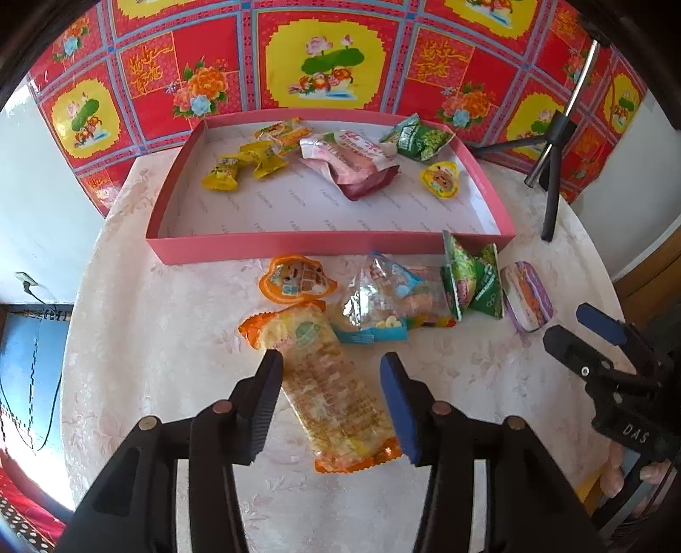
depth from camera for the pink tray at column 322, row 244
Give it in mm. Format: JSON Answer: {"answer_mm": 163}
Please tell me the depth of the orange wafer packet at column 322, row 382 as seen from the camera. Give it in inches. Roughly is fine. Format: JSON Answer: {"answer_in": 5}
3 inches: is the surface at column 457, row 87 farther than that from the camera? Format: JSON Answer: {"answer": true}
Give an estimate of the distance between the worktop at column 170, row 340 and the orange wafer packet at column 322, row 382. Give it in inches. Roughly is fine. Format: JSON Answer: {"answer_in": 4}
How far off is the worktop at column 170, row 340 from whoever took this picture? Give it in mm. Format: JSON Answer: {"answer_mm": 143}
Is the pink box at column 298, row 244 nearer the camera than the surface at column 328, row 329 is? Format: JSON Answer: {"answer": false}
